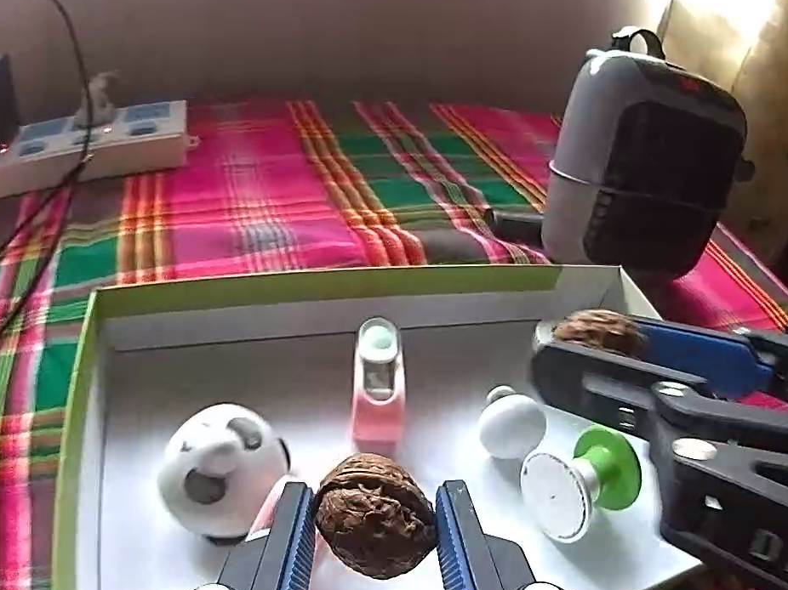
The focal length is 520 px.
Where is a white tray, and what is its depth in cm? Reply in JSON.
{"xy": [339, 284], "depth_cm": 20.7}
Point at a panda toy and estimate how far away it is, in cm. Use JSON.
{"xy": [221, 470], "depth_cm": 15.3}
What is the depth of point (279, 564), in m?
0.09
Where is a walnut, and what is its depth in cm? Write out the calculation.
Pixel: (374, 525)
Endpoints: (334, 466), (413, 569)
Size in pixels = √((413 - 334)² + (569 - 466)²) = 130 px
True size ≈ 2.9 cm
Distance = focal length × true size / size in pixels = 520 × 2.9 / 130 = 11.6 cm
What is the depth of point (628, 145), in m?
0.22
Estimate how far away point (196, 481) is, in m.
0.15
